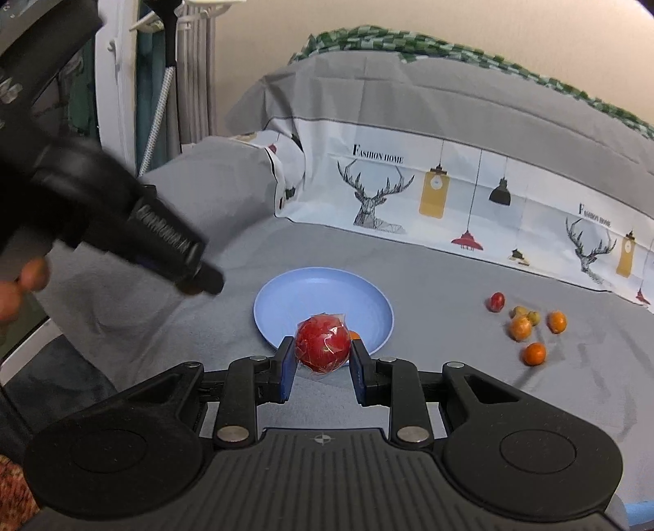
If you measured straight from the point at (x=322, y=28) to the point at (x=304, y=300) with a ruler, what would you get (inches)?
Roughly 33.3 inches
Estimate how far from the lens the point at (x=320, y=220) is. Use inches.
Roughly 28.0 inches
Please estimate how far the point at (x=531, y=126) lies from the point at (x=320, y=220). Use inches.
Roughly 22.9 inches
